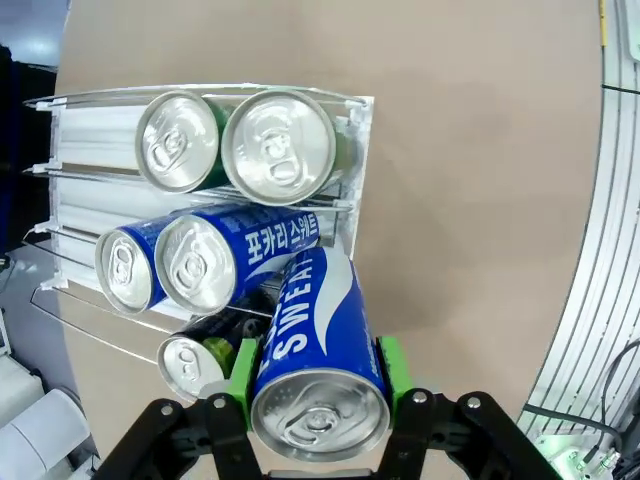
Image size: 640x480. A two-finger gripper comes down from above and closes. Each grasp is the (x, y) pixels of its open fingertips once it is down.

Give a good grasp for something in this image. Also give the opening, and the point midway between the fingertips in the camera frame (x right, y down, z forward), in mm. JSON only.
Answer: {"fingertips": [[49, 214], [49, 238]], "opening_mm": 33, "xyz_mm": [-344, -21, 362]}

